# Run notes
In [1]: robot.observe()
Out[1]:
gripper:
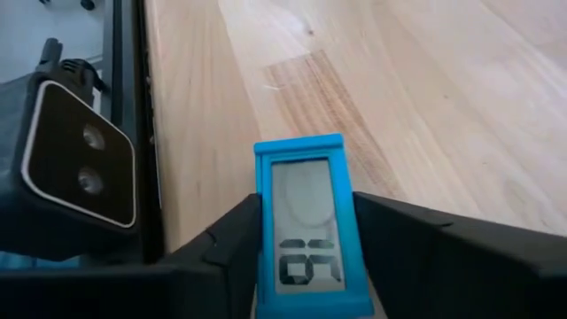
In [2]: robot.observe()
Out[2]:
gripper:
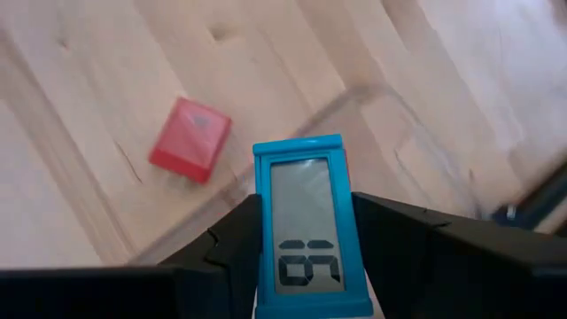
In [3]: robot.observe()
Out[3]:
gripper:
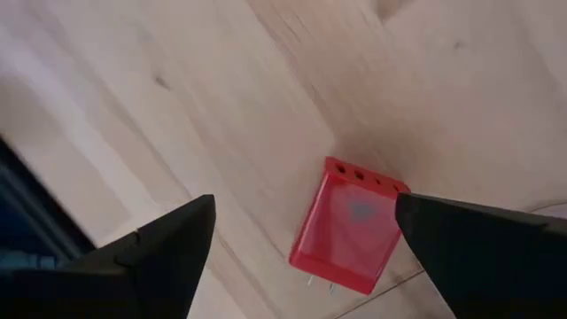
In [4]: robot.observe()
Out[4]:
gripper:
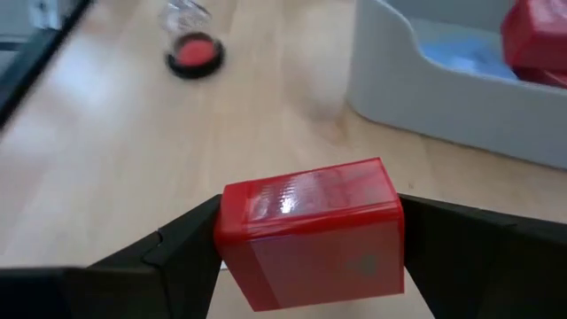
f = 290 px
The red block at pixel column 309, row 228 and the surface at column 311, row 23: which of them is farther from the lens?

The surface at column 311, row 23

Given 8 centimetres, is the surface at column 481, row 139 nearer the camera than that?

Nope

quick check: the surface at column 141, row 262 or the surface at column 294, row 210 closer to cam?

The surface at column 141, row 262

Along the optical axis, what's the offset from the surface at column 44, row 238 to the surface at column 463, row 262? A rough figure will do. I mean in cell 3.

-13 centimetres

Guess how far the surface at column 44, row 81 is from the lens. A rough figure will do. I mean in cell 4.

22 centimetres

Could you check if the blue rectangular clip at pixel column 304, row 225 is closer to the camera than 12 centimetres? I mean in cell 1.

Yep

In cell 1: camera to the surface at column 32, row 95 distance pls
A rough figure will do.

8 centimetres

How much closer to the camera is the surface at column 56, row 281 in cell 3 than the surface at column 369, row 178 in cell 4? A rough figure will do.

5 centimetres

